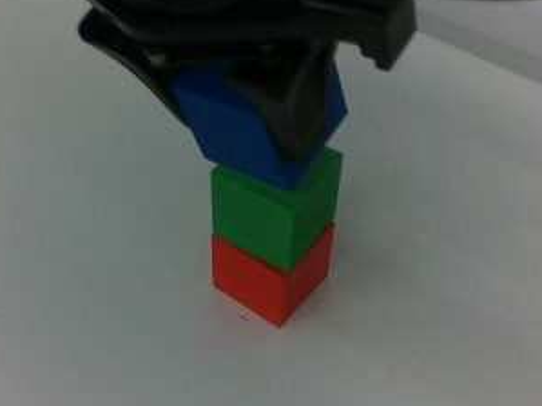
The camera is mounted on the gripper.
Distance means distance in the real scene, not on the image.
dist the spot at pixel (358, 372) to the spot at pixel (174, 216)? Answer in a sentence.
=> They're about 15.0 cm apart.
I'm trying to tell which is farther from the camera, the spot at pixel (84, 69) or the spot at pixel (104, 361). Tell me briefly.
=> Probably the spot at pixel (84, 69).
How far does the spot at pixel (358, 372) lie from the point of view of this shot? Tell me briefly.
=> Around 44.6 cm.
How far are the spot at pixel (84, 69) and the spot at pixel (6, 100) from each other? Answer in a sentence.
=> I'd say 6.2 cm.
Compared to the spot at pixel (160, 359), how much farther from the lens is the spot at pixel (118, 111)? Answer in a sentence.
=> It's 12.8 cm farther away.
How far is the spot at pixel (174, 216) from me, looking through this camera? Tell me briefly.
=> Roughly 51.1 cm from the viewpoint.
How far does the spot at pixel (6, 100) lie from the point of view of this shot? Tell me briefly.
=> Estimated at 56.9 cm.
how far between the spot at pixel (160, 359) and the spot at pixel (104, 361)
Tell me briefly.
=> Just about 3.1 cm.
